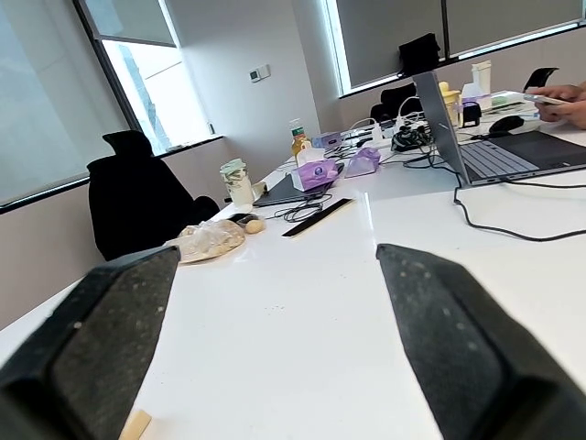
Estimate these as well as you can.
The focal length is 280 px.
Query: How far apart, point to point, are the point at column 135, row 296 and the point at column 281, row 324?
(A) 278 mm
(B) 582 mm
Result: A
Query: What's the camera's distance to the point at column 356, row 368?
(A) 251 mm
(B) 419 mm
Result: A
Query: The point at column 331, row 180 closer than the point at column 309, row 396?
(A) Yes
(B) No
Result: B
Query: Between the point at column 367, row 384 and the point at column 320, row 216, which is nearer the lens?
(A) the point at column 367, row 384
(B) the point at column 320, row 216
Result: A
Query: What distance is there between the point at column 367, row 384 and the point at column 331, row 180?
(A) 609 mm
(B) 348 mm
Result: A
